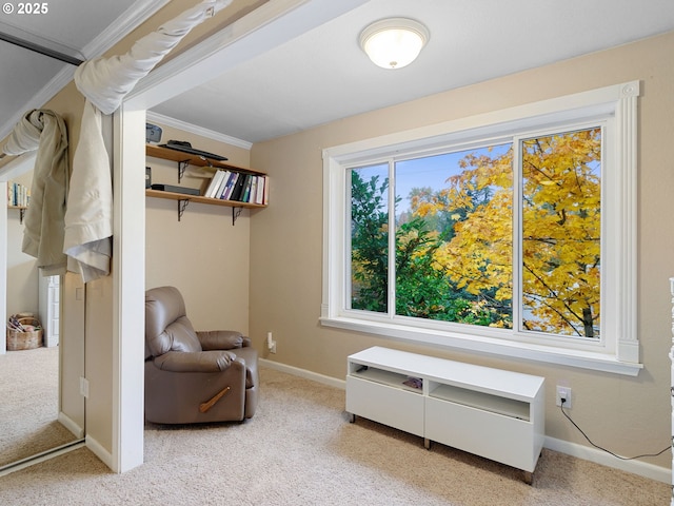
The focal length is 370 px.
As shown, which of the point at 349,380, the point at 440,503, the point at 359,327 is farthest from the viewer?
the point at 359,327

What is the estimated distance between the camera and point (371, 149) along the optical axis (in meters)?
3.09

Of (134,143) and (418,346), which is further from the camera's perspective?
(418,346)

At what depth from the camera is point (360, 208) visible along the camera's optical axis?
3.39 meters

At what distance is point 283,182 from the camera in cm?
369

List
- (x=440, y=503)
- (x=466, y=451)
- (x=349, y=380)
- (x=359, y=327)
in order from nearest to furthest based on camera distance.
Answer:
(x=440, y=503), (x=466, y=451), (x=349, y=380), (x=359, y=327)

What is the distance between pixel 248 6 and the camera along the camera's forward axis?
134cm

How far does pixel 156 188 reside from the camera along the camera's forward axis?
2.99 meters

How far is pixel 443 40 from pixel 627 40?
3.29 feet

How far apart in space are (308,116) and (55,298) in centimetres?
227

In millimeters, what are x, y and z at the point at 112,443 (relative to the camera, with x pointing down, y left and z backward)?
(1035, 1225, -1997)

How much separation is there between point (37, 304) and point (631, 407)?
11.1ft

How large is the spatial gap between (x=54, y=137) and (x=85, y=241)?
739 millimetres

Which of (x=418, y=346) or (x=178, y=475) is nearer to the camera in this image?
(x=178, y=475)

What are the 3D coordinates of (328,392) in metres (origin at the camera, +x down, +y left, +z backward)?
(1.20, 0.08, -3.15)

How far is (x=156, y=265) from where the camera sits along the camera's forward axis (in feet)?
10.7

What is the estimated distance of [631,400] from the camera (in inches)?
80.5

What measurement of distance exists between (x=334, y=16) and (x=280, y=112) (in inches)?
76.8

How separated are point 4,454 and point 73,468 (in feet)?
1.17

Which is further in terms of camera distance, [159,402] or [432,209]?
[432,209]

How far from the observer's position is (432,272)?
117 inches

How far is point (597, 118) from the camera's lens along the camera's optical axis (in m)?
2.27

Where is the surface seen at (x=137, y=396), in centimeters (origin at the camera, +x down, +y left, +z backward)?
(79, 110, -202)
